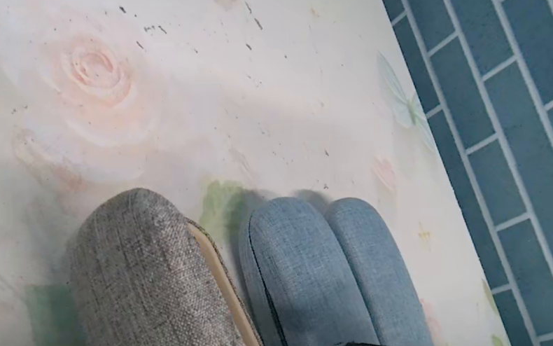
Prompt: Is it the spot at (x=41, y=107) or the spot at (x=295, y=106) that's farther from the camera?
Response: the spot at (x=295, y=106)

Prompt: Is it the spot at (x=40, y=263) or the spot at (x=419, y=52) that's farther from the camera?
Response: the spot at (x=419, y=52)

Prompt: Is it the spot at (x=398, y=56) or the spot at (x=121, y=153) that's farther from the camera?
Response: the spot at (x=398, y=56)

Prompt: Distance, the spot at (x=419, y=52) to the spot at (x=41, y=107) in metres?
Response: 0.551 m

